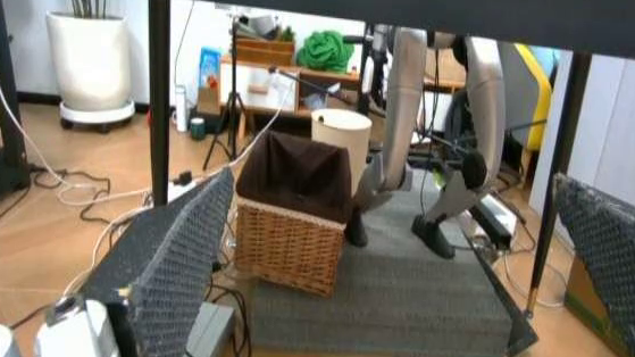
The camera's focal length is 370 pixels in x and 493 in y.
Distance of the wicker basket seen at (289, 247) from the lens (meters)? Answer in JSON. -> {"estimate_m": 1.03}
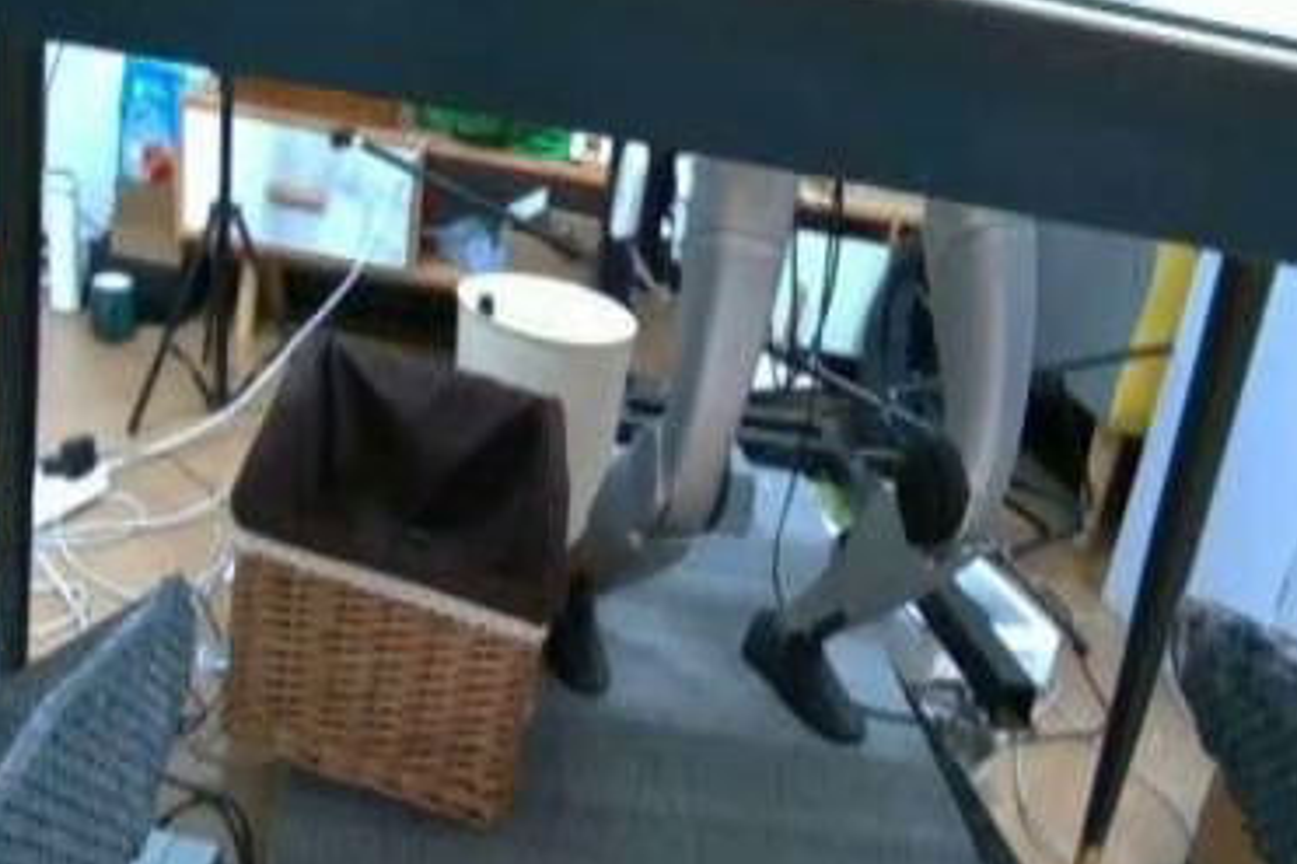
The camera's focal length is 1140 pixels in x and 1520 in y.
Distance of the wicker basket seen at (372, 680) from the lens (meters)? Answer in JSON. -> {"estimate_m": 1.10}
